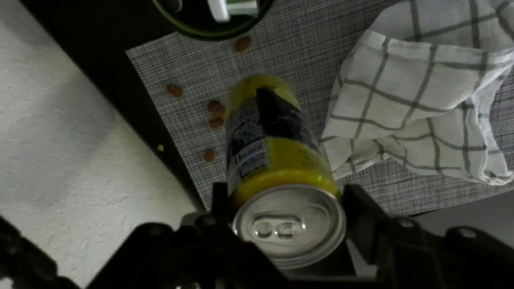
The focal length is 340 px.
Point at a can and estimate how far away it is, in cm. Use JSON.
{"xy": [289, 156], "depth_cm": 15.2}
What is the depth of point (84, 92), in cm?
34.8
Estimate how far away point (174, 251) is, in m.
0.113
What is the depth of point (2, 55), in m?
0.275
